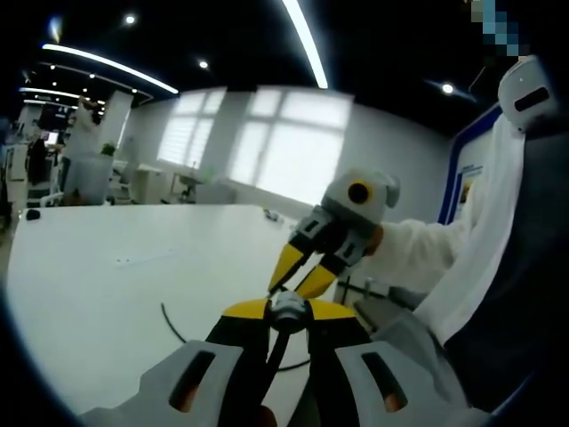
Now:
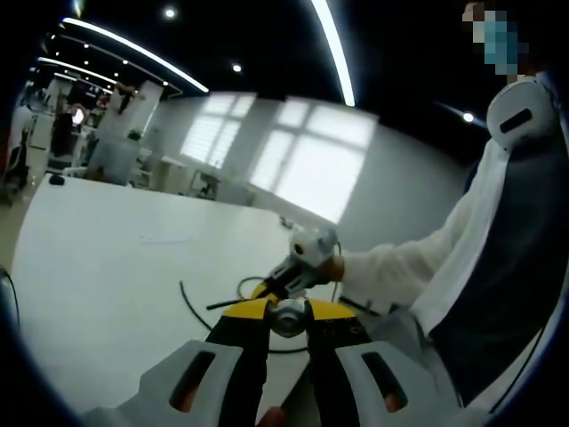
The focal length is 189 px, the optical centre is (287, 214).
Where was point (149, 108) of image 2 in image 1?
[121, 118]
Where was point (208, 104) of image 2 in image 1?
[179, 105]
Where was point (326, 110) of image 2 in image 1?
[299, 95]
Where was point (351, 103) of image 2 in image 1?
[324, 86]
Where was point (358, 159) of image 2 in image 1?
[337, 141]
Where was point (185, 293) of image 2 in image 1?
[167, 316]
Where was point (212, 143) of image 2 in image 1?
[188, 144]
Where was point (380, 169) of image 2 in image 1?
[361, 148]
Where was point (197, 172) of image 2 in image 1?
[176, 175]
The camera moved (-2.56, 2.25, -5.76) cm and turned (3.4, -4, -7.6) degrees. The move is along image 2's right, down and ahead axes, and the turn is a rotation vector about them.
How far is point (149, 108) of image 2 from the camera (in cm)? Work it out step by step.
In image 1: (121, 118)
Lens distortion: too large to triangulate
Depth ≈ 344.4 cm
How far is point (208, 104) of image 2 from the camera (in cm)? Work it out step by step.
In image 1: (179, 105)
Lens distortion: too large to triangulate
Depth ≈ 350.6 cm
